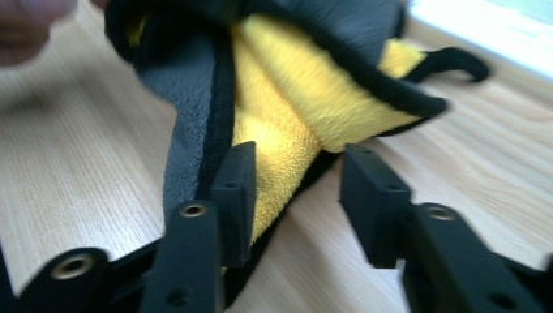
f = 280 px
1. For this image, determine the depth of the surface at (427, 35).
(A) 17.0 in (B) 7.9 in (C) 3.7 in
B
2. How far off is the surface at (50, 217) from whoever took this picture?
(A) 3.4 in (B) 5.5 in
B
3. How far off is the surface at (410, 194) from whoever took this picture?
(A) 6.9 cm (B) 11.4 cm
A
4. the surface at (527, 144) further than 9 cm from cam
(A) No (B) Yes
B
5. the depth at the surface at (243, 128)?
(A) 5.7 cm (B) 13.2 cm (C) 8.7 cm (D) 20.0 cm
B
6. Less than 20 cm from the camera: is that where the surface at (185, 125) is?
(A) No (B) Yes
B
